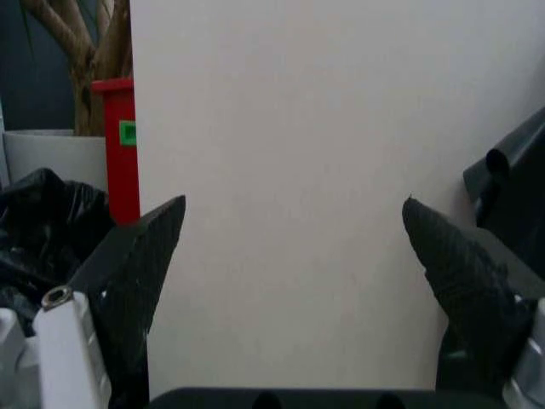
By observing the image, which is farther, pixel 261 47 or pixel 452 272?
pixel 261 47

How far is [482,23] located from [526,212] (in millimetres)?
187

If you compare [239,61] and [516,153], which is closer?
[516,153]

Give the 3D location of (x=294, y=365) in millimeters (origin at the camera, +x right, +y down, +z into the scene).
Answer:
(39, 198, 453)

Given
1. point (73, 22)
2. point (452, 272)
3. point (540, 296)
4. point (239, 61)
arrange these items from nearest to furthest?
1. point (540, 296)
2. point (452, 272)
3. point (239, 61)
4. point (73, 22)

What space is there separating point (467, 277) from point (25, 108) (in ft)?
3.439

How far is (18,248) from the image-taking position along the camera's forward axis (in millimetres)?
479

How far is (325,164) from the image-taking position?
1.315 feet

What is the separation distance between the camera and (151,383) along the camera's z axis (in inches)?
19.64

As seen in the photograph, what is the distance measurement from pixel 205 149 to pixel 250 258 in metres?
0.145

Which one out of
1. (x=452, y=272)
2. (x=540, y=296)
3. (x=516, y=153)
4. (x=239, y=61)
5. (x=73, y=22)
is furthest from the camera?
(x=73, y=22)

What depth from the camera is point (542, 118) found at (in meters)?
0.312

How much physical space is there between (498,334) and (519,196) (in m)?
0.339

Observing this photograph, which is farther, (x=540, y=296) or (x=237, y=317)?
(x=237, y=317)

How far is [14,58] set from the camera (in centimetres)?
74.7

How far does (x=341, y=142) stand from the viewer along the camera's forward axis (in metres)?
0.394

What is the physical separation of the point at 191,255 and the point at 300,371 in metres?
0.230

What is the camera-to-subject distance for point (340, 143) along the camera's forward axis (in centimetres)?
39.4

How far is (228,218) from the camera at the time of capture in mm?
432

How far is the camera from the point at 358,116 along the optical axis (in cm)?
38.6

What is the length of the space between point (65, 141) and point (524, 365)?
0.817m

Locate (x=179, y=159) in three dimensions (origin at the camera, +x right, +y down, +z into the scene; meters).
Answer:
(-0.143, -0.054, 0.429)

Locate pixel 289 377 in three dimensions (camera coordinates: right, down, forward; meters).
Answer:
(0.031, 0.215, 0.457)
